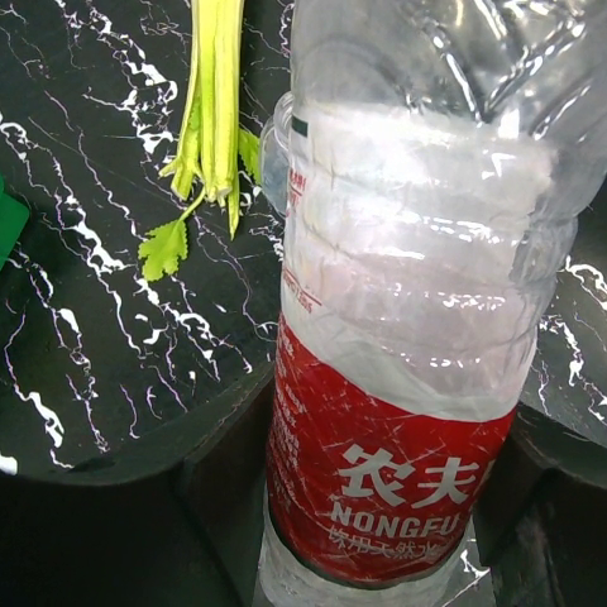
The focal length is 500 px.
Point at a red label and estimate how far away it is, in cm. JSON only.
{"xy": [376, 483], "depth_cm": 8.7}
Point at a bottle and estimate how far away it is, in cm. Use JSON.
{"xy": [459, 127], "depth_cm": 6.7}
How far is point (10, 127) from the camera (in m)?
0.460
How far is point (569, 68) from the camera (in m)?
0.067
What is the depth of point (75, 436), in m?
0.401
